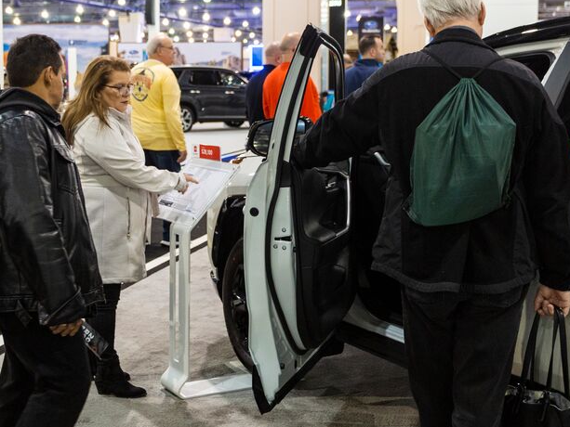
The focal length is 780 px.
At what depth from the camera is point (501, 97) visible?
7.04 feet

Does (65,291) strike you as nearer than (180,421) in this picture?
Yes

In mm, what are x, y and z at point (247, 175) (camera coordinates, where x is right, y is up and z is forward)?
(-193, 195, 4042)

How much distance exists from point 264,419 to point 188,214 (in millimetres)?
978

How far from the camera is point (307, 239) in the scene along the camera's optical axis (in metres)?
2.90

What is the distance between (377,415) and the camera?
3610 millimetres

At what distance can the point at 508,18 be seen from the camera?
8.88 meters

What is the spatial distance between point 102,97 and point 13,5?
4081 cm

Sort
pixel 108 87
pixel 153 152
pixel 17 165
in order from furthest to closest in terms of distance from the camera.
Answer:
pixel 153 152 > pixel 108 87 > pixel 17 165

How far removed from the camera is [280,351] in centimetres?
292

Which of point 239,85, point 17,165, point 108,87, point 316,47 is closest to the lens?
point 17,165

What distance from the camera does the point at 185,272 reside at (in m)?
3.70

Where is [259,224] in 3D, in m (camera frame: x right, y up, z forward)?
(-0.09, -0.04, 2.82)

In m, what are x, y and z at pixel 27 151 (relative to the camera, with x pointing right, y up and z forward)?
(-0.74, 0.18, 2.21)

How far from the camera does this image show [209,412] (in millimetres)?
3587

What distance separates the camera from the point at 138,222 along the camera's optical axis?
11.7ft

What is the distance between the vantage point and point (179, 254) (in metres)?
3.64

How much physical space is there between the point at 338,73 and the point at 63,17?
44.9m

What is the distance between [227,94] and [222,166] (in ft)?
53.5

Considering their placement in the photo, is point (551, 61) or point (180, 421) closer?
point (551, 61)

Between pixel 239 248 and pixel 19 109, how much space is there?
5.40 ft

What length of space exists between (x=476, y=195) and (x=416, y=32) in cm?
2100

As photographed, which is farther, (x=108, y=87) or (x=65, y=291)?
(x=108, y=87)
